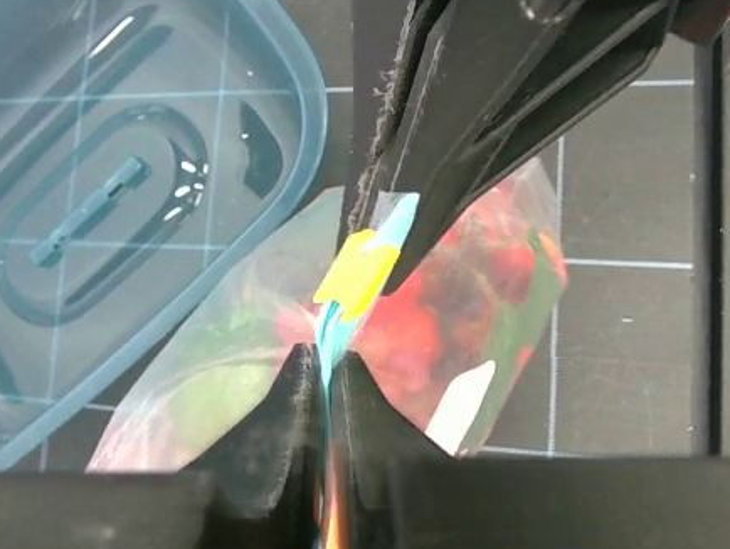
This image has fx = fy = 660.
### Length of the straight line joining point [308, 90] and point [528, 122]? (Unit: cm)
About 22.5 centimetres.

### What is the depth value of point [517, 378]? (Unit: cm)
About 37.4 centimetres.

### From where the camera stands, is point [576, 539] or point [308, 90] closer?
Point [576, 539].

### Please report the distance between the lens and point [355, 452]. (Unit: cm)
About 8.5 centimetres.

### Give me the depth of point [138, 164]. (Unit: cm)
About 44.1 centimetres.

